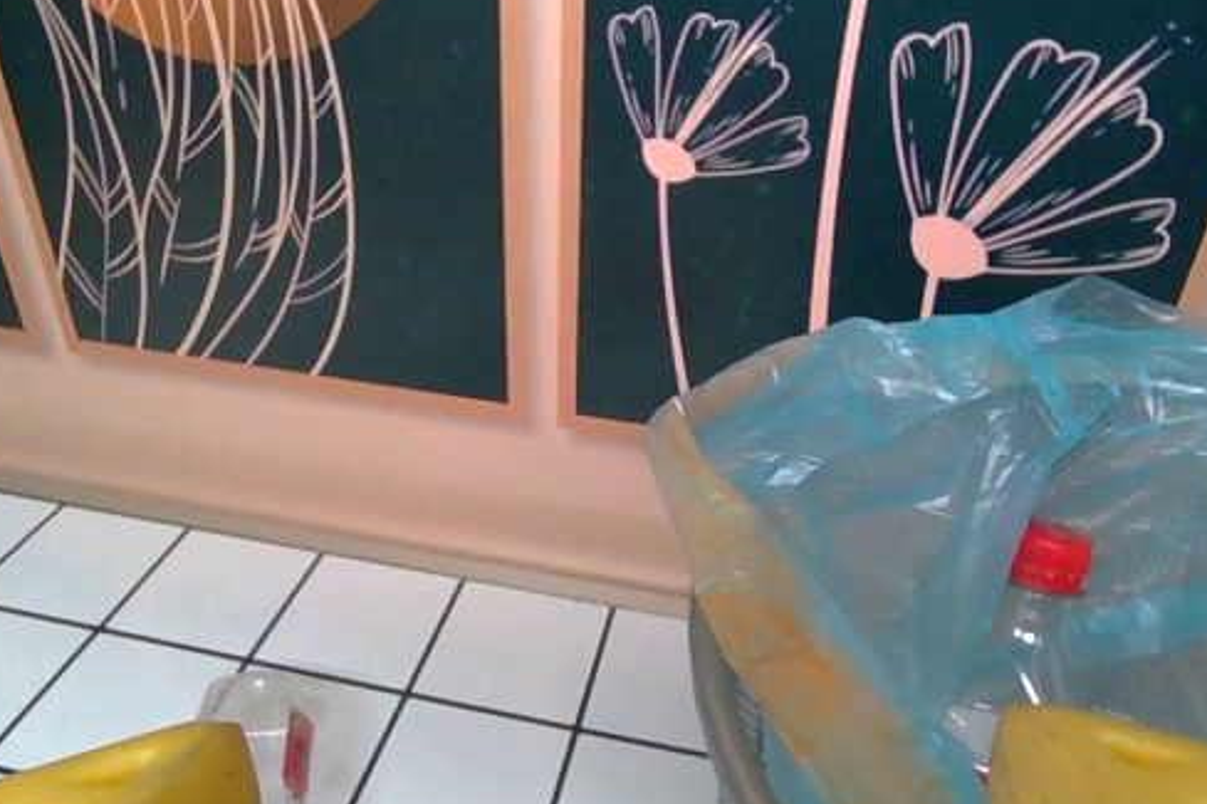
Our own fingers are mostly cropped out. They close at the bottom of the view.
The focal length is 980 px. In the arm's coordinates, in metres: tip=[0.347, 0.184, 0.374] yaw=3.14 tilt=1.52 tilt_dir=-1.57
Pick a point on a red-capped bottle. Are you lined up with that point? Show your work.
Red-capped bottle: pixel (1017, 669)
Where the gripper would land, going straight down: below the picture
Error right in the picture: about 0.150 m
Error up in the picture: about 0.189 m
Picture right, in the arm's axes = (cos(yaw), sin(yaw)) = (cos(3.14), sin(3.14)) = (-1.000, 0.002)
Picture up, in the arm's axes = (-sin(yaw), cos(yaw)) = (-0.002, -1.000)
Move = error right * picture right + error up * picture up = 0.150 * (-1.000, 0.002) + 0.189 * (-0.002, -1.000) = (-0.150, -0.189) m
Goal = tip + move = (0.347, 0.184) + (-0.150, -0.189) = (0.197, -0.005) m
Length of the move = sqrt((-0.150)^2 + (-0.189)^2) = 0.241 m
Lined up (within 0.02 m)? 0.241 >= 0.02, so no
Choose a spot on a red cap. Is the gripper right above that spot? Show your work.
Red cap: pixel (1054, 555)
Where the gripper would land, going straight down: below the picture
Error right in the picture: about 0.153 m
Error up in the picture: about 0.194 m
Picture right, in the arm's axes = (cos(yaw), sin(yaw)) = (cos(3.14), sin(3.14)) = (-1.000, 0.002)
Picture up, in the arm's axes = (-sin(yaw), cos(yaw)) = (-0.002, -1.000)
Move = error right * picture right + error up * picture up = 0.153 * (-1.000, 0.002) + 0.194 * (-0.002, -1.000) = (-0.153, -0.194) m
Goal = tip + move = (0.347, 0.184) + (-0.153, -0.194) = (0.194, -0.010) m
Length of the move = sqrt((-0.153)^2 + (-0.194)^2) = 0.247 m
Lined up (within 0.02 m)? 0.247 >= 0.02, so no
